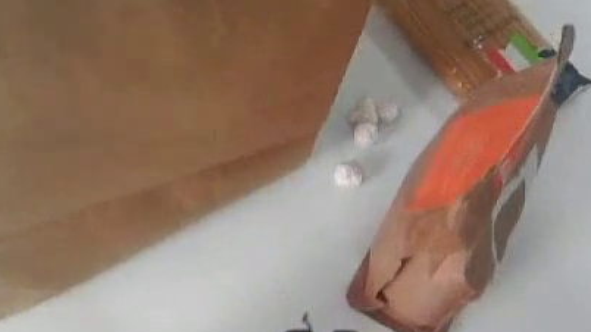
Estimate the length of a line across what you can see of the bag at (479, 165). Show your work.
Real size ≈ 17.0 cm
Opposite edges: (396, 329), (531, 66)
Size in the image = √((531 - 396)² + (329 - 66)²) = 296 px
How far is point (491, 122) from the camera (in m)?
0.347
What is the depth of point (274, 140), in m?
0.395
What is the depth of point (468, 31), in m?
0.497
